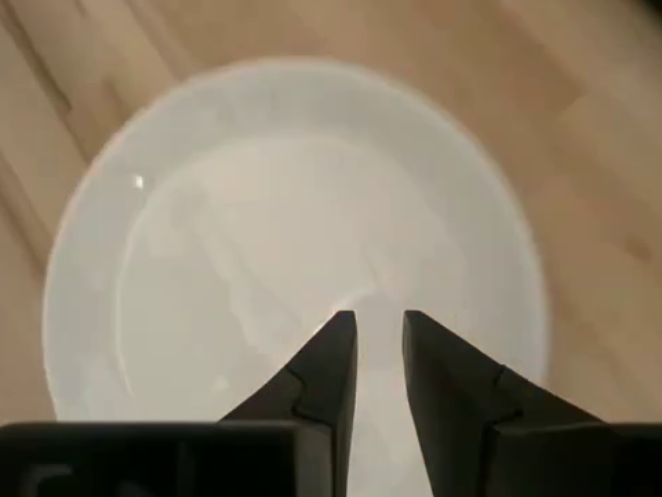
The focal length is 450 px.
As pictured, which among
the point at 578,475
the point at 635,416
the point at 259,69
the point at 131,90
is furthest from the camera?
the point at 131,90

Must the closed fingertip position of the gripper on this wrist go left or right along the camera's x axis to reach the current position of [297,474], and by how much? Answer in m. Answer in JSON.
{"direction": "left", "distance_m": 0.017}

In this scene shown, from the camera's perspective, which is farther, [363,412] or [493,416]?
[363,412]

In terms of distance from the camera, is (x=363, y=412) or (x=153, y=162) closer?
(x=363, y=412)

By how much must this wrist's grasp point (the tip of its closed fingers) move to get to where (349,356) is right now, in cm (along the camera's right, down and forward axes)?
(-1.0, 0.0, -2.9)

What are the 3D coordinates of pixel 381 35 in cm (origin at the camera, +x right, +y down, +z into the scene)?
(2.5, -10.5, 21.9)

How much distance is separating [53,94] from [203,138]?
122 millimetres

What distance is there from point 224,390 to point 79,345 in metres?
0.08

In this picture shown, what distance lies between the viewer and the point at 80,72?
26.9 cm

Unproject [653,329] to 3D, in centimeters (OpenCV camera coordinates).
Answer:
(13.3, 3.3, 17.8)

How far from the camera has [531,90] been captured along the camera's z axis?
19.8 centimetres

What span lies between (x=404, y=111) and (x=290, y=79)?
5.6 centimetres

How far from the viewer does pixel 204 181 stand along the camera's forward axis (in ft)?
0.74

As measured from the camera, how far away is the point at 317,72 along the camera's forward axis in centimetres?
20.6

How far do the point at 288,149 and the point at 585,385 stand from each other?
173 millimetres

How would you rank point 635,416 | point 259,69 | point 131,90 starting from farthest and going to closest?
1. point 131,90
2. point 259,69
3. point 635,416

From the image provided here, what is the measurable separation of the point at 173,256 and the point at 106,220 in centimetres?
4.0

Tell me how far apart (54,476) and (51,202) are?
279 mm

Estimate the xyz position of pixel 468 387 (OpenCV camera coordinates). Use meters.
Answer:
(0.021, 0.021, 0.068)

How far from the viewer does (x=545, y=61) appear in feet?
0.65

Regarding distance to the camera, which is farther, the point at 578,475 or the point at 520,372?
the point at 520,372

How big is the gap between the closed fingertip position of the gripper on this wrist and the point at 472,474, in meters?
0.04

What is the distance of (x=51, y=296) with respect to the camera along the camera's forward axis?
230mm

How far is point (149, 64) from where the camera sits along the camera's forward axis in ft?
0.84

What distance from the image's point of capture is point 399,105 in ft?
0.66

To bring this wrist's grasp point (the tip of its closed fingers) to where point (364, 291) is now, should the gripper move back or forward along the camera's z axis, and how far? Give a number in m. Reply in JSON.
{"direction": "forward", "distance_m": 0.100}

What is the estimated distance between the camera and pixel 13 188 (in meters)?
0.28
